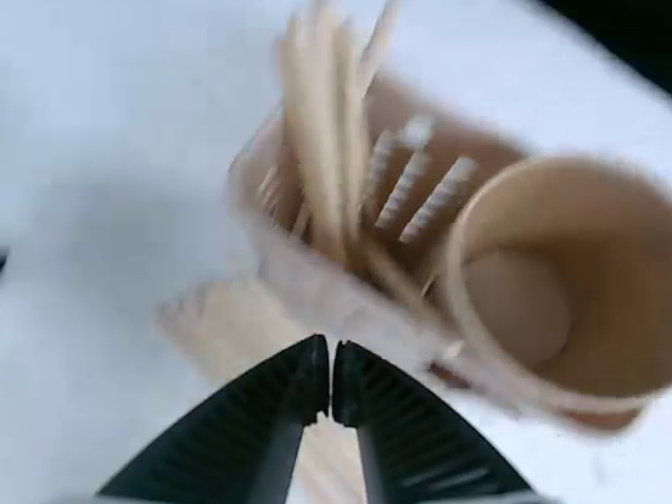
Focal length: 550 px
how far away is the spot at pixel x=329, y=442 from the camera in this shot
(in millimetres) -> 305 millimetres
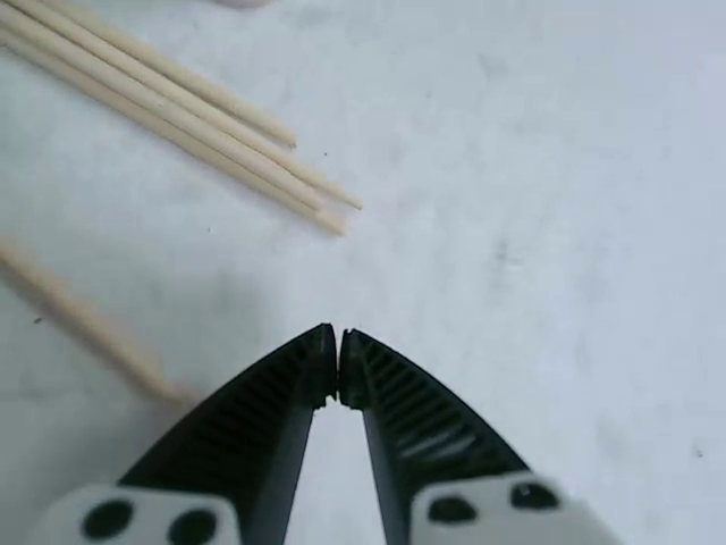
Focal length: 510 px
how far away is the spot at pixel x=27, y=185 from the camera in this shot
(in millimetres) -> 170 millimetres
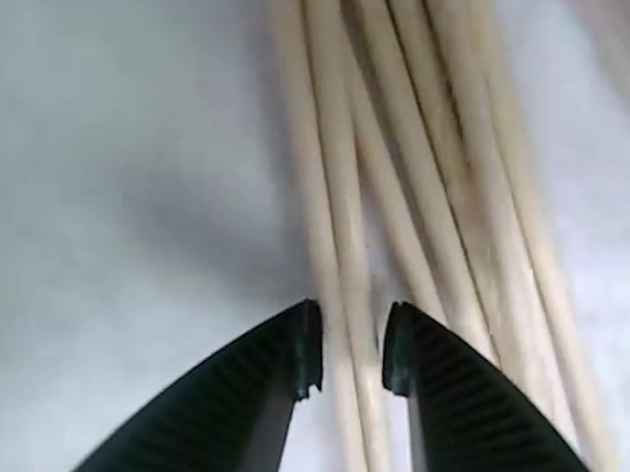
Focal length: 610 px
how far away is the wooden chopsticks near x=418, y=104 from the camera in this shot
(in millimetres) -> 136 millimetres
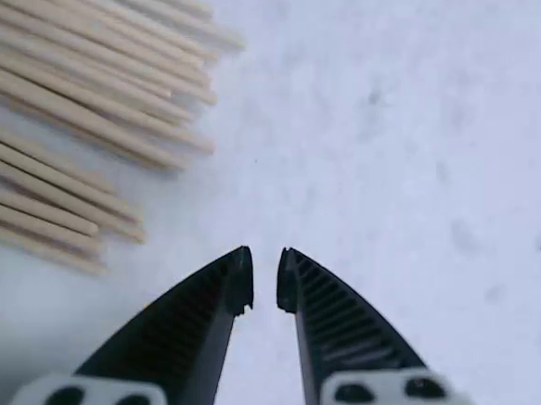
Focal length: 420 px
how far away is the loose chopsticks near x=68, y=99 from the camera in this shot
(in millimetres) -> 180 millimetres
